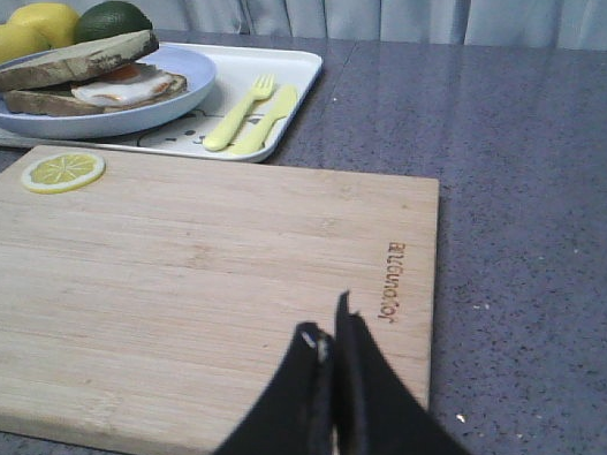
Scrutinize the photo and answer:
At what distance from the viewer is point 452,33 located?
0.722m

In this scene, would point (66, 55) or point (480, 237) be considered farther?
point (66, 55)

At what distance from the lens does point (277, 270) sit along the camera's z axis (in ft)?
1.110

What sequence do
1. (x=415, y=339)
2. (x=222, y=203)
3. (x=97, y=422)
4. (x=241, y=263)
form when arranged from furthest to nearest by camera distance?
1. (x=222, y=203)
2. (x=241, y=263)
3. (x=415, y=339)
4. (x=97, y=422)

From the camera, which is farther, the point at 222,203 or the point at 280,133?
the point at 280,133

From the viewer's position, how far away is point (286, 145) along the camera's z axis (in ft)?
1.648

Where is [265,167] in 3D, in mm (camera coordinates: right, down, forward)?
(-29, -46, 437)

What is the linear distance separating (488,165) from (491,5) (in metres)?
0.325

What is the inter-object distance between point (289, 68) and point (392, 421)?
60.7cm

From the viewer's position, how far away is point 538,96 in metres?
0.581

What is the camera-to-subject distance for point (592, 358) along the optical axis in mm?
298

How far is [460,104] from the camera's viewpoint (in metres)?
0.568

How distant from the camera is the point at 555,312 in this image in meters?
0.325

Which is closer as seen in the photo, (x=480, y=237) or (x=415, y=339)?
(x=415, y=339)

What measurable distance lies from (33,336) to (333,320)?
0.155m

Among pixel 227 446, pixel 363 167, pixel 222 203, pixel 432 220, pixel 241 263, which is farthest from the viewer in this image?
pixel 363 167

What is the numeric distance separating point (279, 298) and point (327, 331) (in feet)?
0.699

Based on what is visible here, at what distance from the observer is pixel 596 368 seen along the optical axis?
0.293 metres

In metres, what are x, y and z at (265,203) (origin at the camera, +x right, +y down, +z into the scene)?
(-0.027, -0.017, 0.397)

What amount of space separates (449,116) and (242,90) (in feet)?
0.716

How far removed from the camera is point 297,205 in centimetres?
39.3

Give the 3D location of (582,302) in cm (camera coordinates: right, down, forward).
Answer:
(16.3, 4.4, 33.2)

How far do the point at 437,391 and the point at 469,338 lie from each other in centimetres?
4.2
